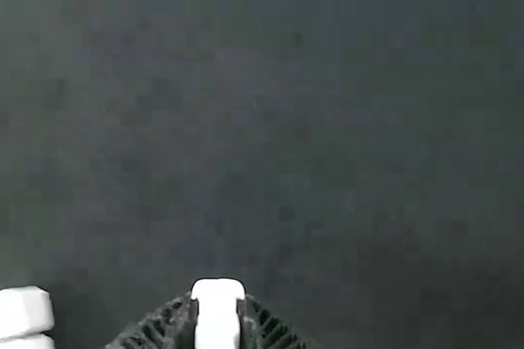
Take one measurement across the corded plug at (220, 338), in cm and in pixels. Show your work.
Actual size ≈ 1.2 cm
Edge pixels: (194, 338), (240, 338)
Size in the image = 240 − 194 = 46 px
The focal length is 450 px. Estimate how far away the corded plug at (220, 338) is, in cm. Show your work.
Depth = focal length × actual size / size in the image = 450 × 1.2 / 46 = 11.7 cm
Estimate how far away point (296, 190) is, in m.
0.221
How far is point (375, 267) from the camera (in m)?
0.215
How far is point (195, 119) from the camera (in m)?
0.228
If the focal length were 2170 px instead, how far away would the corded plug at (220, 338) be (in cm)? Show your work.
Depth = focal length × actual size / size in the image = 2170 × 1.2 / 46 = 56.6 cm
